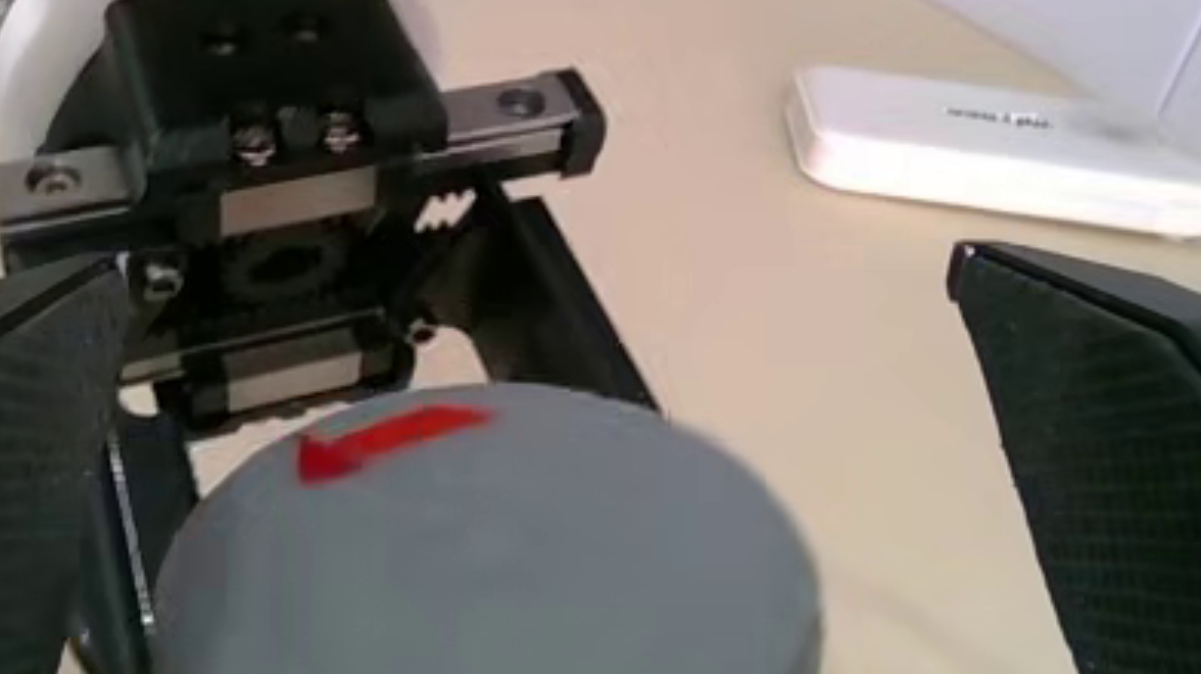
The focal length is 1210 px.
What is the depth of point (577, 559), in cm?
8.5
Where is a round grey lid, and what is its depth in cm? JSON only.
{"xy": [488, 641], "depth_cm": 7.8}
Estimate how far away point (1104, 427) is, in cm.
8.1
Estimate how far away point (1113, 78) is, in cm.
70.5
